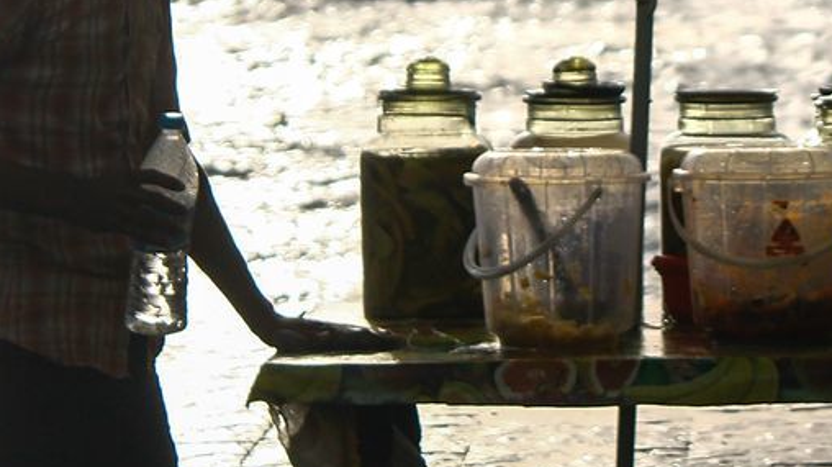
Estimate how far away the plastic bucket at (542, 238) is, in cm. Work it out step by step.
Edge pixels: (554, 147), (554, 351)
Real size ≈ 30.3 cm
Size in the image = 351 - 147 = 204 px
Focal length ≈ 4930 px
Depth = focal length · real size / size in the image = 4930 · 30.3 / 204 = 732.2 cm
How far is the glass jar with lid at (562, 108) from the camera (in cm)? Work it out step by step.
Edge pixels: (511, 146), (628, 146)
Real size ≈ 17.8 cm
Size in the image = 628 - 511 = 117 px
Depth = focal length · real size / size in the image = 4930 · 17.8 / 117 = 750.0 cm
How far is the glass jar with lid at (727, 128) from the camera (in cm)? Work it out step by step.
Edge pixels: (682, 88), (682, 255)
Real size ≈ 25.5 cm
Size in the image = 255 - 88 = 167 px
Depth = focal length · real size / size in the image = 4930 · 25.5 / 167 = 752.8 cm
